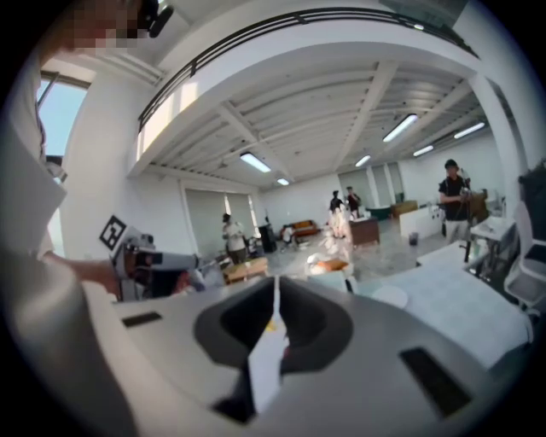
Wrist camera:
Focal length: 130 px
Operator: When you look at this photo, can you tell me which of the two, the spot at x=231, y=257 or the spot at x=282, y=222, is positioned farther away from the camera that took it?
Robot: The spot at x=282, y=222.
Operator: The spot at x=352, y=184 — depth?
Robot: Roughly 4.72 m.
Operator: Report the depth value at the spot at x=378, y=245.
Robot: Roughly 2.85 m.
Operator: does the spot at x=309, y=171 sit further than 2.8 m away from the lens
(yes/no)
Robot: Yes.
